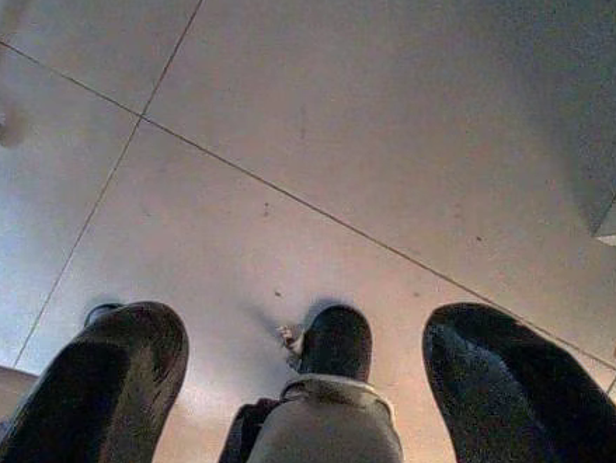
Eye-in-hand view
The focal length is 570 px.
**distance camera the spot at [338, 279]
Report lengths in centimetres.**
62.3 centimetres.

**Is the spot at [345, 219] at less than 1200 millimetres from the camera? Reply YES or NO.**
YES.

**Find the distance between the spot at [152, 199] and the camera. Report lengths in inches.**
25.5 inches.

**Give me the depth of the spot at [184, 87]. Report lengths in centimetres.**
64.5 centimetres.

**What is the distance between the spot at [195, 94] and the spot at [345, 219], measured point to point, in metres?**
0.220 metres.

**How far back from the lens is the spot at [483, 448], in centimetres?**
8.1 centimetres.

